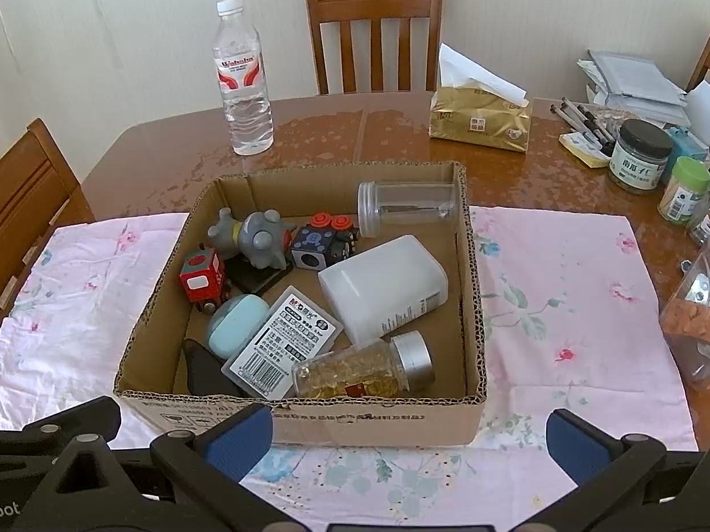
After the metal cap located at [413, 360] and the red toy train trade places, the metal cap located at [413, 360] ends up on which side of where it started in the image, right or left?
left
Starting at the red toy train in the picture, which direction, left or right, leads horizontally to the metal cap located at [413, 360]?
right
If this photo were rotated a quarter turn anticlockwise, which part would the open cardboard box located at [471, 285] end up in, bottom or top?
top
